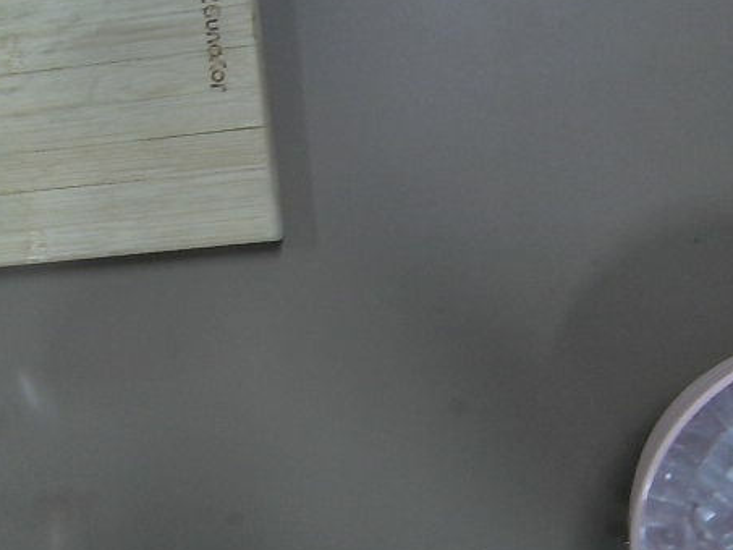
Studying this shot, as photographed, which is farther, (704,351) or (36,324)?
(36,324)

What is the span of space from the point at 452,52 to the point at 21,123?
251mm

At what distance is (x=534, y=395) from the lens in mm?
426

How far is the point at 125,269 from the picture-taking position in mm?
448

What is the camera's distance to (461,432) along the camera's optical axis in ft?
1.422

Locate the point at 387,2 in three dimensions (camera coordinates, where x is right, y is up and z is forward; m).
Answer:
(0.012, 0.152, 0.416)

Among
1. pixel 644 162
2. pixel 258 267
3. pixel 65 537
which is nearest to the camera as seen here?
pixel 644 162

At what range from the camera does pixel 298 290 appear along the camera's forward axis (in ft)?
1.435

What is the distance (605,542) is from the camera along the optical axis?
42.9 cm

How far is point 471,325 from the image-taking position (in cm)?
42.7

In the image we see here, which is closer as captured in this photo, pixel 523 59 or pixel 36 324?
pixel 523 59

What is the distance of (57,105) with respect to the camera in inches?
16.87

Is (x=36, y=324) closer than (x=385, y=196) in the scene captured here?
No

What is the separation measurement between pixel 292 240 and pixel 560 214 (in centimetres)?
15.3

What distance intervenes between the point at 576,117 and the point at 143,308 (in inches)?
10.79

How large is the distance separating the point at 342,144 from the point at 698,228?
20.1cm

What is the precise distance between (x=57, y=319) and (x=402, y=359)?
0.696ft

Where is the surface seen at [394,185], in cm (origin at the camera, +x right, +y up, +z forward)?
(1.6, 5.1, 42.5)

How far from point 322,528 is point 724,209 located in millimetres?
292

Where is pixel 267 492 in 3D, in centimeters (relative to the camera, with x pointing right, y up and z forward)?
(-6.0, -13.1, 45.1)

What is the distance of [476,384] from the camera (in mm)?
430

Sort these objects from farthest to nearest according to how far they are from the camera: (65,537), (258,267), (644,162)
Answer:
1. (65,537)
2. (258,267)
3. (644,162)

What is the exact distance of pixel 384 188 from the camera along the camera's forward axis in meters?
0.426
